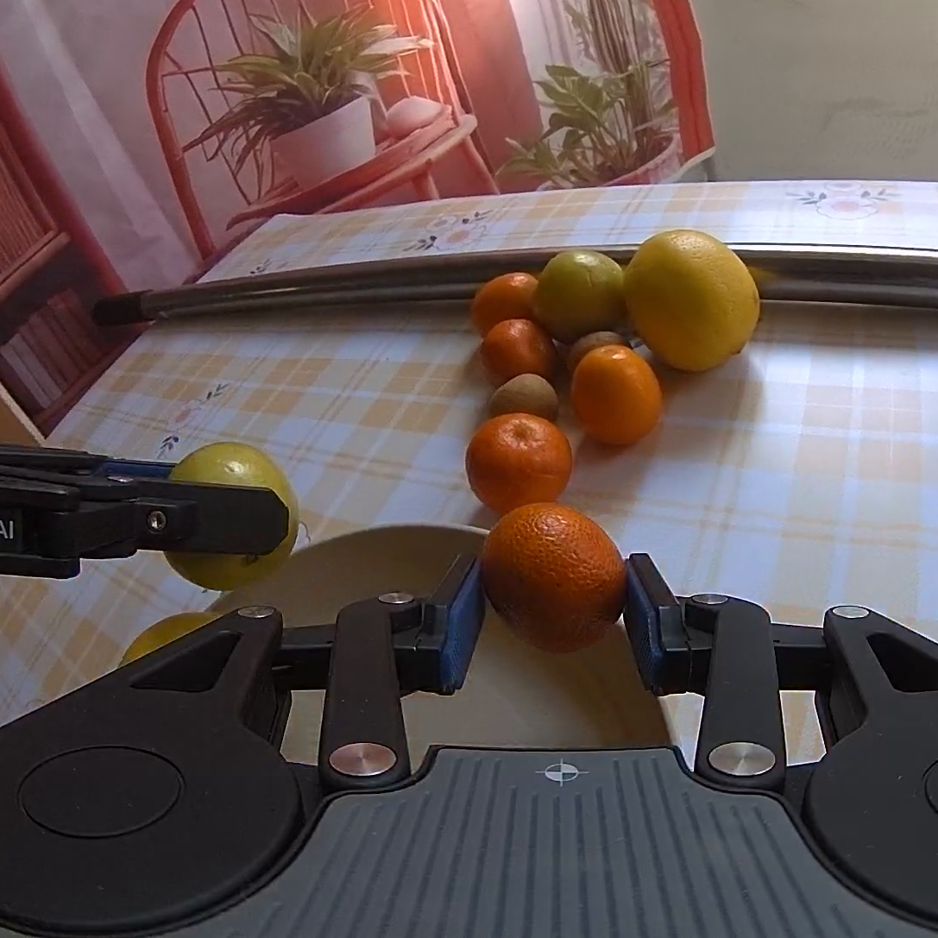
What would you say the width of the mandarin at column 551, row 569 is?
2.7cm
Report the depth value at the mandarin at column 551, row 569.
12.2cm
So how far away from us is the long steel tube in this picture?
27.6cm
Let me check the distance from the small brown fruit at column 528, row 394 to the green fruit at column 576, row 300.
5.1cm
